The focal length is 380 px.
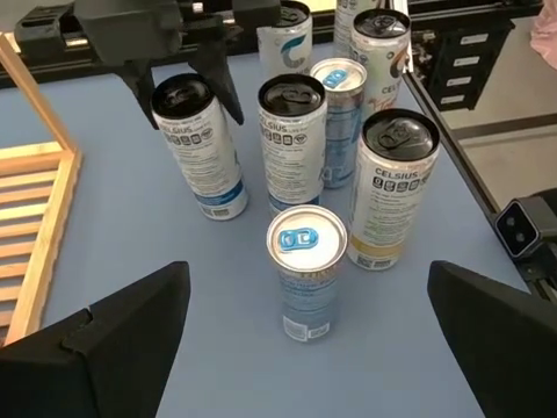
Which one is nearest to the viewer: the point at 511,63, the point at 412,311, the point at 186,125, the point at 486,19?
the point at 186,125

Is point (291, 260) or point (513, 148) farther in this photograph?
point (513, 148)

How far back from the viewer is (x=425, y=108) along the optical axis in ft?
1.681

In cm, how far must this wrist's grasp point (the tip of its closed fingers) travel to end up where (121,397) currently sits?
5.8

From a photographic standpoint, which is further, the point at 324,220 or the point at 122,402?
the point at 324,220

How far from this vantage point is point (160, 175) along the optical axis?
18.21 inches

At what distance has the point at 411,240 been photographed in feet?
1.272

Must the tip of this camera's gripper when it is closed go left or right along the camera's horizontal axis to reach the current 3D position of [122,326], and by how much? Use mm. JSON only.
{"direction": "left", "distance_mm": 38}

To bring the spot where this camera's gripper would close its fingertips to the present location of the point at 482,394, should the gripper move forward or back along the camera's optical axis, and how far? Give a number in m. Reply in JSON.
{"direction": "back", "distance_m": 0.026}

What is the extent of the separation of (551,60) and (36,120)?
2227 millimetres

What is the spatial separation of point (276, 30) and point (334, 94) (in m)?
0.097

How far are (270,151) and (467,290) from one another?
9.70 inches

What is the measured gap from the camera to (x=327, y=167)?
16.15 inches

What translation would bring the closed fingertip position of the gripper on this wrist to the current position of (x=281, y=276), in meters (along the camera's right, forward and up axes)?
(-0.007, 0.136, -0.024)

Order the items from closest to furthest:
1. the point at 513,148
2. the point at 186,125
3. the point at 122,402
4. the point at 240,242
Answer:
the point at 122,402 → the point at 186,125 → the point at 240,242 → the point at 513,148

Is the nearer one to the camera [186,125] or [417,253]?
[186,125]

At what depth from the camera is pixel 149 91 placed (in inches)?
12.43

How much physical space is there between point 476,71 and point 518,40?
1.669 meters

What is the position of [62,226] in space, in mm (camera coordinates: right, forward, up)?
(-242, 415, -20)

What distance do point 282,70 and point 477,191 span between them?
25.3cm

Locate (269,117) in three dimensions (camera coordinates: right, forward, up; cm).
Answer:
(-0.7, 29.0, 7.0)

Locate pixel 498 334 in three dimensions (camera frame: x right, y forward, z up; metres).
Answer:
(0.046, 0.078, -0.026)

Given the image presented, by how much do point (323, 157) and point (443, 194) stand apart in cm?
17.1

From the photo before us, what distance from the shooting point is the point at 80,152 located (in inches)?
19.05

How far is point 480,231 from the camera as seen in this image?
39.0 cm

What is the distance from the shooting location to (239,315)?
34.9 centimetres

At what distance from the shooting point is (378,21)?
36.8 cm
